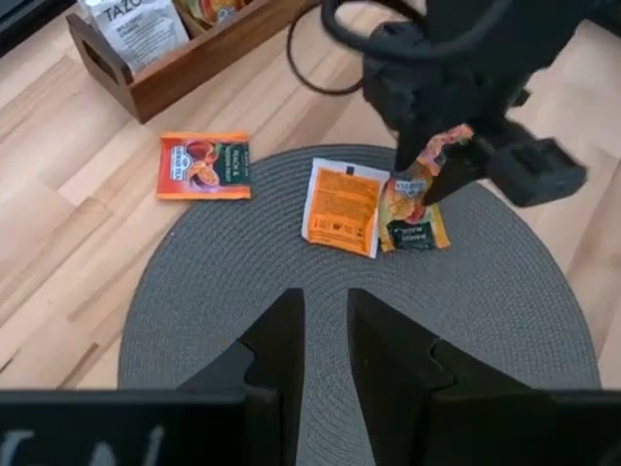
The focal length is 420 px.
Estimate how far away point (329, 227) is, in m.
0.345
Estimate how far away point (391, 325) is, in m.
0.081
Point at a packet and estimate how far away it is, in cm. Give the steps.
Pixel: (203, 159)
Opposite edges: (159, 165), (249, 165)
Size in pixels = 249 - 159 = 90 px
Physical size ≈ 7.5 cm
Depth = focal length * physical size / size in pixels = 420 * 7.5 / 90 = 35.0 cm
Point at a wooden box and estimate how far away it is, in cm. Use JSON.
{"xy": [146, 91], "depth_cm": 34.0}
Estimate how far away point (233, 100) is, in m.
0.387
